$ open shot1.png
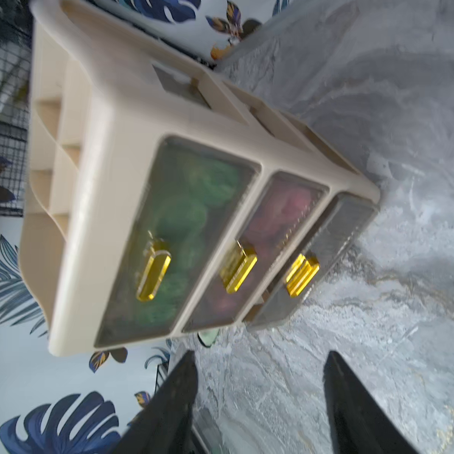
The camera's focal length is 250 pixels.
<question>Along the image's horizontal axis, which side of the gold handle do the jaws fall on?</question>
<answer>left</answer>
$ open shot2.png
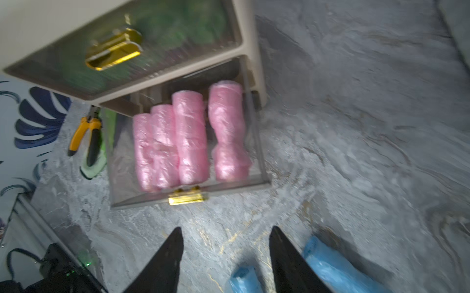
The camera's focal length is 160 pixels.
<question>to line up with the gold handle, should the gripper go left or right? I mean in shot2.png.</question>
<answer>left</answer>
